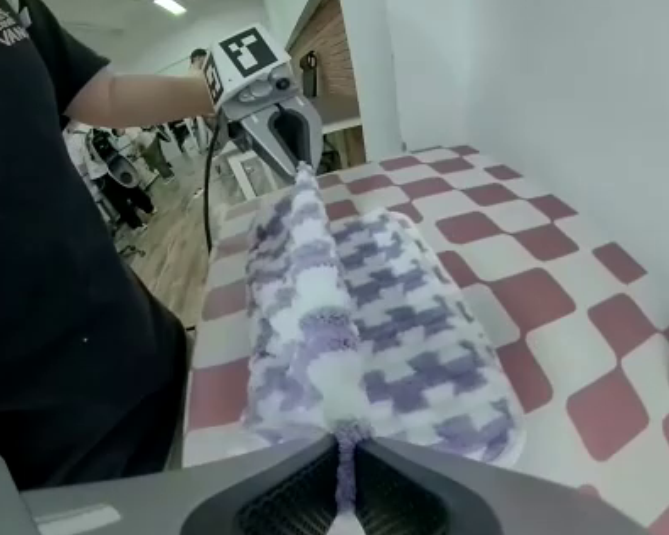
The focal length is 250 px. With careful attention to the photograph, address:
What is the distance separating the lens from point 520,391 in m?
0.17

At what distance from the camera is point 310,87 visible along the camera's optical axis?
90.76 inches

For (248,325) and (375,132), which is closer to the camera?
(248,325)

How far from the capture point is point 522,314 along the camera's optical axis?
221 millimetres

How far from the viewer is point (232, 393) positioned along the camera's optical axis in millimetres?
229

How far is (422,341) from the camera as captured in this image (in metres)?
0.20

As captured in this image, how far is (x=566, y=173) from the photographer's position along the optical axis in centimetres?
36.1

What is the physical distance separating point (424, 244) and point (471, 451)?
233mm

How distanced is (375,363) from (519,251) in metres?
0.24

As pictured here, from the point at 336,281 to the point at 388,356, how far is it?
0.10m

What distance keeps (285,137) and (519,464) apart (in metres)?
0.42

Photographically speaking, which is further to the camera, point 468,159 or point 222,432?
point 468,159

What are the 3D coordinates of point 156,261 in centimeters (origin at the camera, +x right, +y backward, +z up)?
(-176.3, -228.4, 11.0)

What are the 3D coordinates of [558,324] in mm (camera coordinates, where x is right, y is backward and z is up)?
(226, -201, -49)

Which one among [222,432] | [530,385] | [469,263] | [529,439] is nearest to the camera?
[529,439]

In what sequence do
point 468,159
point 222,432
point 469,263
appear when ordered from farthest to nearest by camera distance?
point 468,159, point 469,263, point 222,432

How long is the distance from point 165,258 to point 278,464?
108.49 inches

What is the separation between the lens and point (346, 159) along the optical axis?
2506 mm

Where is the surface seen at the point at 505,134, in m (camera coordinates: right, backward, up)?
(0.374, -0.487, 0.312)

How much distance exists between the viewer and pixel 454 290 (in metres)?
0.25

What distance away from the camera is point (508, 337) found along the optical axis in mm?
206

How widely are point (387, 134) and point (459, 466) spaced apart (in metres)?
0.84

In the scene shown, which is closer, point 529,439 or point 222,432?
point 529,439
